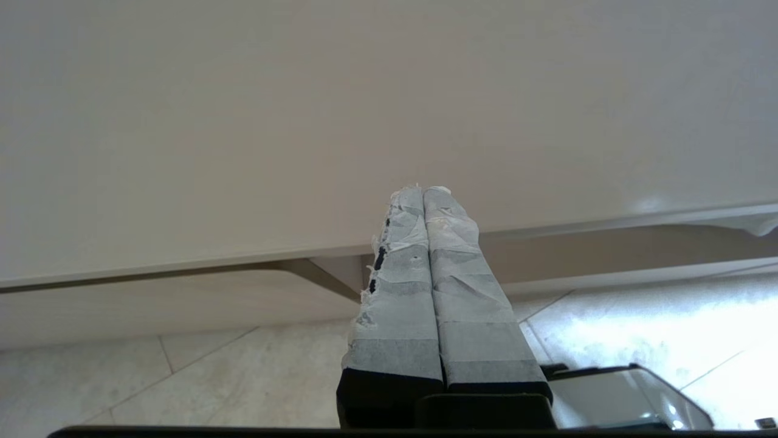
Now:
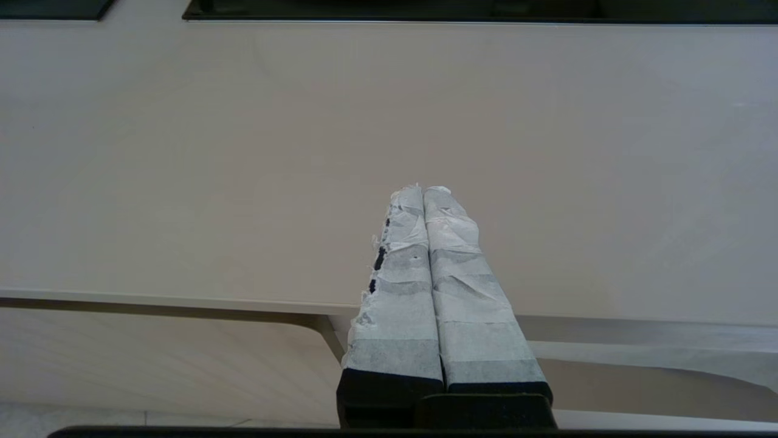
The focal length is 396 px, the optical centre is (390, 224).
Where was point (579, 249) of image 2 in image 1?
[569, 138]
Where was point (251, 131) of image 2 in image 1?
[148, 38]
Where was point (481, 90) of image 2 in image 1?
out of view
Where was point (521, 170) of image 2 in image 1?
[495, 44]
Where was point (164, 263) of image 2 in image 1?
[80, 228]
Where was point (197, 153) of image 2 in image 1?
[85, 79]
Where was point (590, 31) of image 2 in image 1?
out of view
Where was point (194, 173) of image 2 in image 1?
[88, 107]
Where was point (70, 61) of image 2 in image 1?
out of view
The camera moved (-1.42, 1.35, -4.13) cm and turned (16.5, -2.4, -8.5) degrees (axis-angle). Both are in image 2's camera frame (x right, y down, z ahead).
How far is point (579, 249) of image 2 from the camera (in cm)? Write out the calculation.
Match in image 1: (569, 138)
Lens distortion: small
Corrected for the turn = (569, 138) rotated by (-16.5, 2.4, 8.5) degrees = (590, 281)
Shift in y = 281 - 249 = 32 px
Pixels from centre = 281 - 224 = 57 px
Depth = (focal length * move down - pixels from centre * move ahead) / shift = (396 * 1.35 - 57 * (-4.13)) / 32 = (534.6 - (-235.41)) / 32 = 770.01 / 32 = 24.1 cm
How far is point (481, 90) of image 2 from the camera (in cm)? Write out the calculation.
Match in image 1: out of view, so can't triangulate
Depth ~ 32.5 cm
